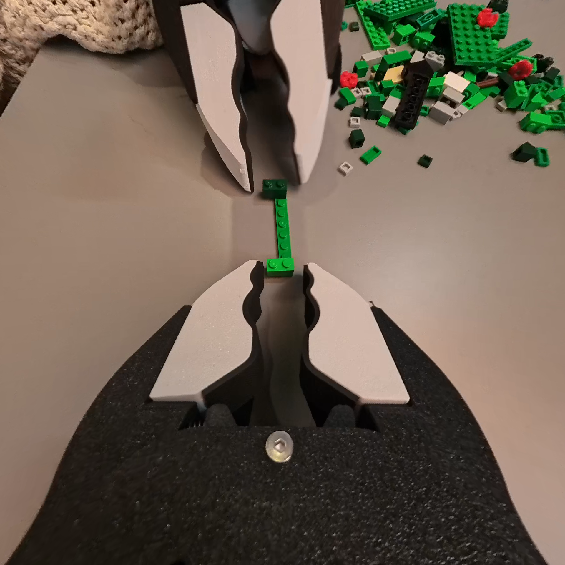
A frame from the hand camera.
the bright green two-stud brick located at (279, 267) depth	14.0 centimeters.
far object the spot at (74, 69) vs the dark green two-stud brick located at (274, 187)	The spot at (74, 69).
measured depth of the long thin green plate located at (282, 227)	15.7 centimeters.
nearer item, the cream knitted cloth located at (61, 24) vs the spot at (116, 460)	The spot at (116, 460).
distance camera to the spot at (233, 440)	5.0 centimeters.
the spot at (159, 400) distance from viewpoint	6.1 centimeters.
